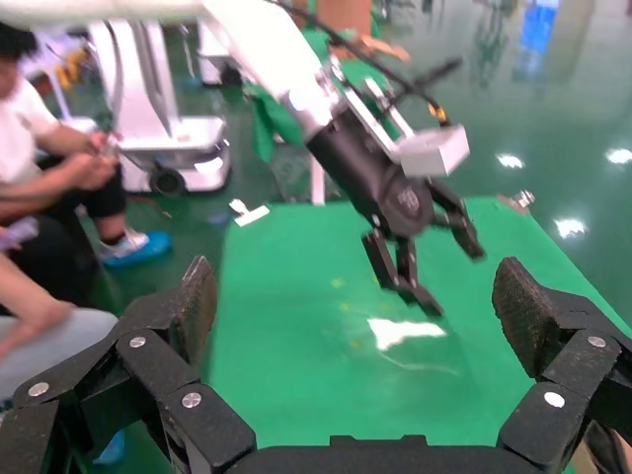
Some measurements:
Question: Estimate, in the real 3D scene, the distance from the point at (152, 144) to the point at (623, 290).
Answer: 2.21 m

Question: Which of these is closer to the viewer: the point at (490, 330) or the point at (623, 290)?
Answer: the point at (490, 330)

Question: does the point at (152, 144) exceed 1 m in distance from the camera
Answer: yes

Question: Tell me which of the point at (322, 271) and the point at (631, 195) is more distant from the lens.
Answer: the point at (631, 195)

